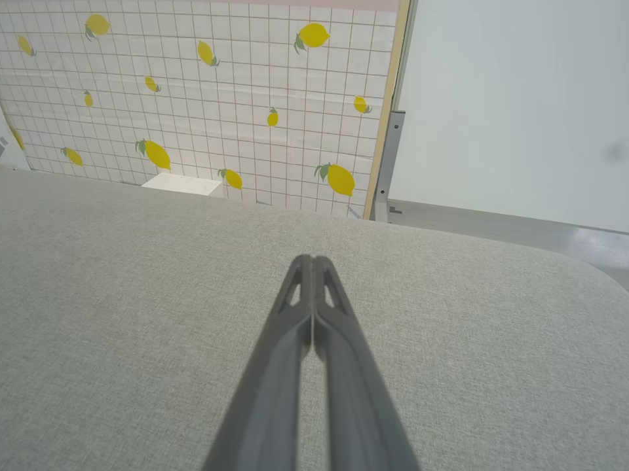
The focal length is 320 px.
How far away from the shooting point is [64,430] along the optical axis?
200mm

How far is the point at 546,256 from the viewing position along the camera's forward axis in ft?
1.40

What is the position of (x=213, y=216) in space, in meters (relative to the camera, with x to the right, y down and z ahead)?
(-0.134, -0.025, 0.426)

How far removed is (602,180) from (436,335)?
1007mm

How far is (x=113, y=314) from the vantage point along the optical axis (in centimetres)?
27.5

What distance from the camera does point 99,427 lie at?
0.669 feet

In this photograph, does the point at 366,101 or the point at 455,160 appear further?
the point at 455,160

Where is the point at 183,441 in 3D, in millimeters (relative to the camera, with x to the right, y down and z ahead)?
(-83, 132, 202)

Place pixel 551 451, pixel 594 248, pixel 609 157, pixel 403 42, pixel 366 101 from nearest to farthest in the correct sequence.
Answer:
pixel 551 451 < pixel 403 42 < pixel 366 101 < pixel 609 157 < pixel 594 248

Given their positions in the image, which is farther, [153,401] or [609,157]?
[609,157]

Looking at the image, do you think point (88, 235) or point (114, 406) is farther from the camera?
point (88, 235)

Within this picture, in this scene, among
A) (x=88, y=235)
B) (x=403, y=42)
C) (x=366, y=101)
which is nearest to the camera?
(x=88, y=235)

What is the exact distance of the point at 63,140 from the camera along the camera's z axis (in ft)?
3.46

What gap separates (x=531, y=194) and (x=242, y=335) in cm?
104.8

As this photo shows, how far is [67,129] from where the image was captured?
1.03 m

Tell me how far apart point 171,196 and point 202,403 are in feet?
1.09

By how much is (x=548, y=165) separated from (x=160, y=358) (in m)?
1.10

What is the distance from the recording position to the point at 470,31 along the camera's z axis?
0.80 meters

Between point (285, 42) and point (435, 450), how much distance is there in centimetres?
83.9

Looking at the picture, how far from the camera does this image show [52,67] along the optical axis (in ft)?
2.99

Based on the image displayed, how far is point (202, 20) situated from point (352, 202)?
0.61m

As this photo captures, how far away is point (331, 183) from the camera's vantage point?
3.095ft

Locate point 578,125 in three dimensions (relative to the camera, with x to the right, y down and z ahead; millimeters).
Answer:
(707, -295, 876)
